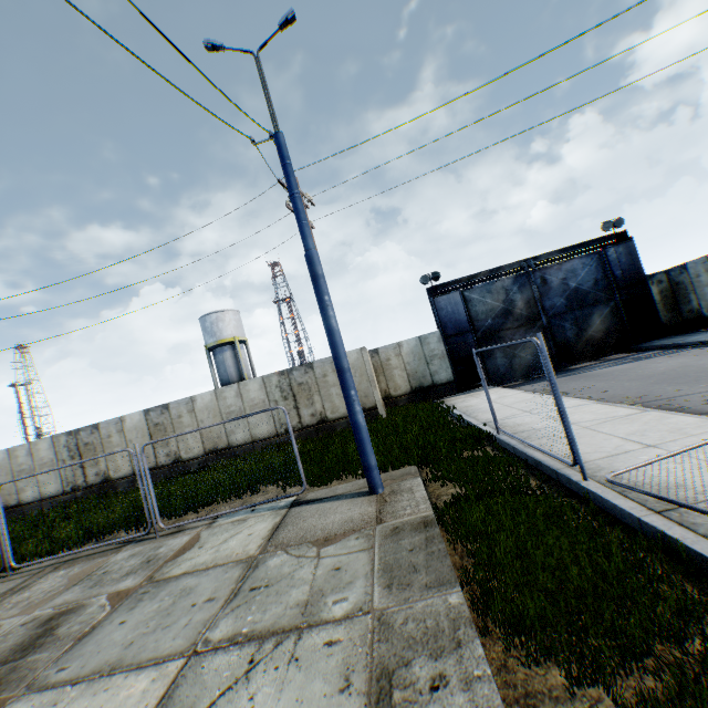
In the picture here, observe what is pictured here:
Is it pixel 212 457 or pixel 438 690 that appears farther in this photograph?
pixel 212 457

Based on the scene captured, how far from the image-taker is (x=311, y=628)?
11.7 ft

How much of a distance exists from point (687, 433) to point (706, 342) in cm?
1231

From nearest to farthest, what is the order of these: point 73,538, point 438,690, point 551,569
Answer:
point 438,690
point 551,569
point 73,538

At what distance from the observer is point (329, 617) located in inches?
144

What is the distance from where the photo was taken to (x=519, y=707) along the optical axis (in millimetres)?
2441

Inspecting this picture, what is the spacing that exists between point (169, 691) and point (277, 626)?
103 cm

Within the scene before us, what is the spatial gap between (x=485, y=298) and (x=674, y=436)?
48.0ft

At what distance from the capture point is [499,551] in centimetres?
400

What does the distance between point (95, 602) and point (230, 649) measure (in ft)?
11.9

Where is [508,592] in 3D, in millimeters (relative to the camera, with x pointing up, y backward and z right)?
(-2261, -3357, 1464)

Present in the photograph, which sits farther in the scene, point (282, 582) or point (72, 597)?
point (72, 597)

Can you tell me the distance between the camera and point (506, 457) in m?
7.22

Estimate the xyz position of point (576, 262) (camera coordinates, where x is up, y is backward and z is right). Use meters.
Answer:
(4.97, -19.28, 12.14)

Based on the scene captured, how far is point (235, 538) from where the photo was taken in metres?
6.74

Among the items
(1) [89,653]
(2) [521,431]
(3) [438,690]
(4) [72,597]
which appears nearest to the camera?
(3) [438,690]

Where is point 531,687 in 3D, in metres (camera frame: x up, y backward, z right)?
(-2.41, -2.55, 1.28)

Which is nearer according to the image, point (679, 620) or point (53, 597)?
point (679, 620)

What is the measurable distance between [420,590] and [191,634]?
2.67 metres

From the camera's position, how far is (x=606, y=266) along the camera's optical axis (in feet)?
62.6

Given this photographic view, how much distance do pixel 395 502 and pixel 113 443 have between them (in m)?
16.8

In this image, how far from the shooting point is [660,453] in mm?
5301

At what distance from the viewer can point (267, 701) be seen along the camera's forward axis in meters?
2.84
